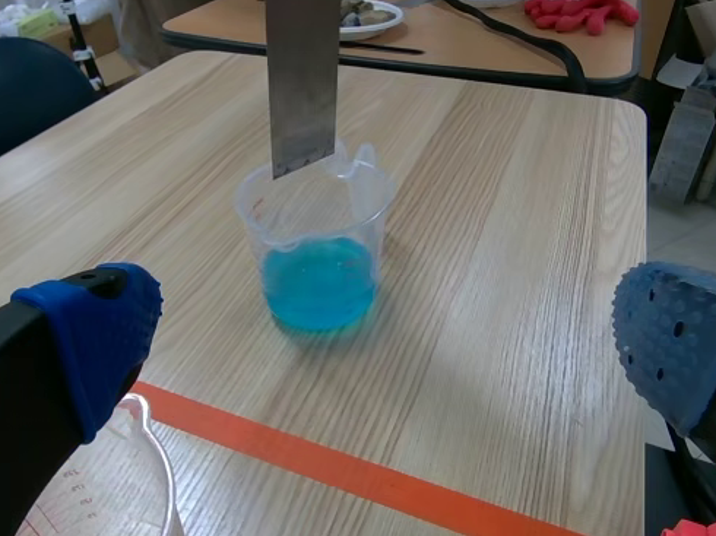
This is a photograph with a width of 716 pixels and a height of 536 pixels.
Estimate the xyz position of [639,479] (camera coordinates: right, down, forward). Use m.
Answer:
(0.140, 0.105, 0.288)

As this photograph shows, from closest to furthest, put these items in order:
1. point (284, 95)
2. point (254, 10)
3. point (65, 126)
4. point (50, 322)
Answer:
point (50, 322), point (284, 95), point (65, 126), point (254, 10)

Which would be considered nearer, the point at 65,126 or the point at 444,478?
the point at 444,478

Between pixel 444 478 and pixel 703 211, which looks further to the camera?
pixel 703 211

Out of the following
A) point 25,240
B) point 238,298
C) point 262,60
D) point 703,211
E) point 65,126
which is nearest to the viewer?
point 238,298

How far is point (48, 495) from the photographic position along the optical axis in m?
0.231

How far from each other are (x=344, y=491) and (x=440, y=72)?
22.69 inches

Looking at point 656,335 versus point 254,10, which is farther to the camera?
point 254,10

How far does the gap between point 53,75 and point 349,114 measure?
35.9cm

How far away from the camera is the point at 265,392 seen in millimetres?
333

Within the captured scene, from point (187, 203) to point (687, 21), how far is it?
76.11 inches

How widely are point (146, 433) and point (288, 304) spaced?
15.9 centimetres

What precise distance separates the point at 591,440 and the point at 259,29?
75.2cm

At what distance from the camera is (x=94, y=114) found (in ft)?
2.101

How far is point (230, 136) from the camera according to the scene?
0.591 m

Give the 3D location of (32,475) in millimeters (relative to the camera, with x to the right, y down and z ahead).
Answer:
(-48, 31, 83)

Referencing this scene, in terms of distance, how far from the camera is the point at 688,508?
276 mm

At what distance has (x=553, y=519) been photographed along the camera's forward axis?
0.272 m

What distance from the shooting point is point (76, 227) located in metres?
0.467

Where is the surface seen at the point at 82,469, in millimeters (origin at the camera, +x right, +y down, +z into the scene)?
(-114, 83, 233)

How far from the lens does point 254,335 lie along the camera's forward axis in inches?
14.56

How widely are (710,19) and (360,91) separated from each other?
5.424ft

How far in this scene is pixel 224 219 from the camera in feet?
1.553
